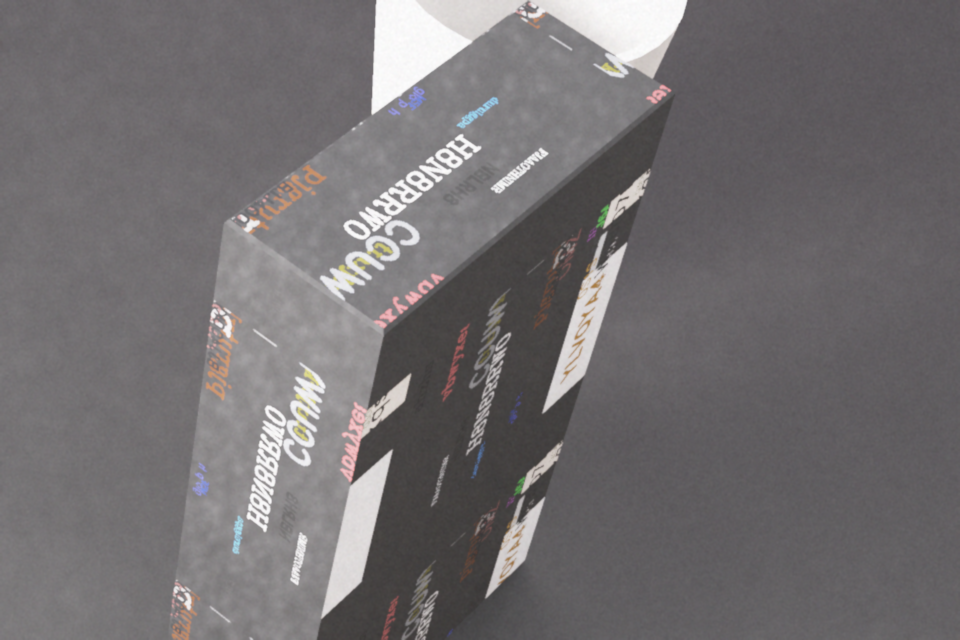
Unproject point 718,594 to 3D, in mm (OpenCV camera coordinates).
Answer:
(62, 71, 591)

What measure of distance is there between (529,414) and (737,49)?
10.34 inches

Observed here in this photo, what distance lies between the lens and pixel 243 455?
460 millimetres

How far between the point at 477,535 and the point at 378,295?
0.442 ft

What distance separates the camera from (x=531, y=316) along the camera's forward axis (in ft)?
1.56

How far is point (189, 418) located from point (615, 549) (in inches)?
4.59

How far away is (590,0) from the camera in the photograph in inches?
24.42

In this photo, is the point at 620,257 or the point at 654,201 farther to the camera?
the point at 654,201

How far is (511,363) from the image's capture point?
18.97 inches

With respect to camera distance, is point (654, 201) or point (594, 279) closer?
point (594, 279)

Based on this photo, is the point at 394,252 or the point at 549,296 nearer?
the point at 394,252

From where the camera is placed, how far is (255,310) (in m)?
0.43

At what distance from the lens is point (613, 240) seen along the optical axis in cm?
49.2

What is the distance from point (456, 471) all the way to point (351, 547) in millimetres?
39

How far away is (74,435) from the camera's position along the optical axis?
589 millimetres

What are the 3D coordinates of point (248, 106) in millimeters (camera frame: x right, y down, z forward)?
(-69, -64, 683)

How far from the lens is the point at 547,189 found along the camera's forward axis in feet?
1.45

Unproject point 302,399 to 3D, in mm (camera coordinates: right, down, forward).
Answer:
(-34, 15, 436)

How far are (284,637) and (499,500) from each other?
2.79 inches

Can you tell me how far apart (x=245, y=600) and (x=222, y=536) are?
0.056 ft

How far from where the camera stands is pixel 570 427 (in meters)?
0.62

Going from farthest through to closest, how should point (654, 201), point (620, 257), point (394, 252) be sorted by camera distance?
point (654, 201) > point (620, 257) > point (394, 252)

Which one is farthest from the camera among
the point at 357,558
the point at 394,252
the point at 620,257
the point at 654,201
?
the point at 654,201
